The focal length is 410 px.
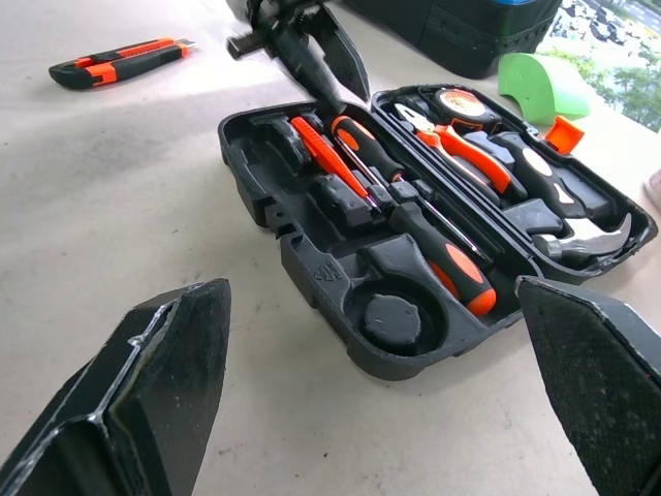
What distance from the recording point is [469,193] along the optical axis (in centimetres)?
30.0

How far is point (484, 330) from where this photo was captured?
22.1 centimetres

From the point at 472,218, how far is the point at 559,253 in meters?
0.064

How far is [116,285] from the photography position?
0.233 meters

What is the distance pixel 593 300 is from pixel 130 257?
241 millimetres

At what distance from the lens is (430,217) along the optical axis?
292mm

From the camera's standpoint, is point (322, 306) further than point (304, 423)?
Yes

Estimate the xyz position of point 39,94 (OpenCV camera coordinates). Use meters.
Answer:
(-0.246, -0.136, 0.348)

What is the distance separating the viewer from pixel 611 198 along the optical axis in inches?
13.28

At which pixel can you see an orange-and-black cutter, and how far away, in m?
[119, 61], 0.375 m

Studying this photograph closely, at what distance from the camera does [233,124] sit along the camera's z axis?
1.018 ft

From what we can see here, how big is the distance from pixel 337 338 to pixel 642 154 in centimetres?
40.6

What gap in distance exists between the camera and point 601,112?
1.561 ft

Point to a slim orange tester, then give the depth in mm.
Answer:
(322, 153), 312 mm

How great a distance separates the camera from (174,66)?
1.344 feet

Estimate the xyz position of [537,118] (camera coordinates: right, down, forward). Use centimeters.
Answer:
(23.1, -14.4, 43.6)

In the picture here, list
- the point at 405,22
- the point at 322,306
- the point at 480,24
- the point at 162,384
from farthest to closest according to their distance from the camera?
the point at 405,22, the point at 480,24, the point at 322,306, the point at 162,384

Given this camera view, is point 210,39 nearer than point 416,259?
No
